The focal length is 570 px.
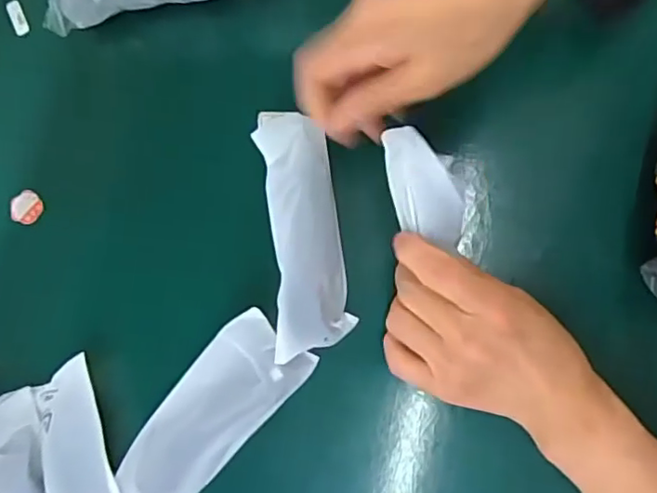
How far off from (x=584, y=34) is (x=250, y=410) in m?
0.316

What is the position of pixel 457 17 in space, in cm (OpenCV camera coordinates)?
(6.7, -11.9, 29.6)

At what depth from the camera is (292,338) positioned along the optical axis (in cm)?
34.6

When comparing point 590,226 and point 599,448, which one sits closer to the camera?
point 599,448

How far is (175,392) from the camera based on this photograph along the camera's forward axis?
1.131 feet

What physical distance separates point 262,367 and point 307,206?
10.3 cm

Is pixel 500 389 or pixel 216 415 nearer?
pixel 500 389

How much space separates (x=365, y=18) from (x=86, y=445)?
29.7 cm

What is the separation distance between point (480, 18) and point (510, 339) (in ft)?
0.548

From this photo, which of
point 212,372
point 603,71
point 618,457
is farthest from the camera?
point 603,71

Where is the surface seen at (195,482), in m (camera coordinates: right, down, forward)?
(-0.080, 0.142, 0.344)

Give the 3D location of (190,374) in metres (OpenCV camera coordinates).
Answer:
(-0.083, 0.077, 0.344)

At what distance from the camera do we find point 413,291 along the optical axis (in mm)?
316

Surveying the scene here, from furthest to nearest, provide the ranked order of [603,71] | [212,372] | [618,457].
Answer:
[603,71], [212,372], [618,457]

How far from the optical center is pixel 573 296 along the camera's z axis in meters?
0.364

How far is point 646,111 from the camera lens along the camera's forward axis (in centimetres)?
38.5

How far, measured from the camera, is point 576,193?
15.02 inches

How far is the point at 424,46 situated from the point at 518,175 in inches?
4.99

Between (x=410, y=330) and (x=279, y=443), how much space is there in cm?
13.2

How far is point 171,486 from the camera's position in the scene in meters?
0.339

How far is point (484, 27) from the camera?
0.298 metres

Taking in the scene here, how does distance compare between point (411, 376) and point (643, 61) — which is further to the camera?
point (643, 61)

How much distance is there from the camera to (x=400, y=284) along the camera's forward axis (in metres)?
0.320
